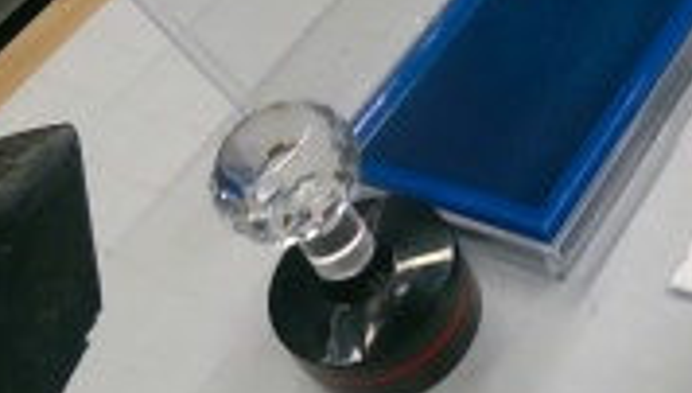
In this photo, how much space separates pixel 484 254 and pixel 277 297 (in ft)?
0.189

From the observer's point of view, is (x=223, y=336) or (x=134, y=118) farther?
(x=134, y=118)

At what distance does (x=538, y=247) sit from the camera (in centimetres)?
21.2

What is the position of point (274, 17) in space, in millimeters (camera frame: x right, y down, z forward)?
(-22, -56, 267)

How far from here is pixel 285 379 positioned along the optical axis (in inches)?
9.26

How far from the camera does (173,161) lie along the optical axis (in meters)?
0.328

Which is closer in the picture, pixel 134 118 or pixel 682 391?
pixel 682 391

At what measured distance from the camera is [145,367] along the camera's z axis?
262 mm

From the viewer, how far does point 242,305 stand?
26.1 centimetres

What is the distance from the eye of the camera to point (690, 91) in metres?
0.239

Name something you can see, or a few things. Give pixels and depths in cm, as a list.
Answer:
- black stamp [371, 321]: 20.5 cm

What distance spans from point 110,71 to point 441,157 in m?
0.208

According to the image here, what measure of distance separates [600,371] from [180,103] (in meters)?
0.218

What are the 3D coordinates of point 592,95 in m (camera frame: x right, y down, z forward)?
(0.069, -0.028, 0.234)

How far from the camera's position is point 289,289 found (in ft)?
0.725

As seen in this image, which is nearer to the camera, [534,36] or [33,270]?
[33,270]

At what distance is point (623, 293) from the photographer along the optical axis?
20.6cm

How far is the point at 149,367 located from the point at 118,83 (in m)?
0.168
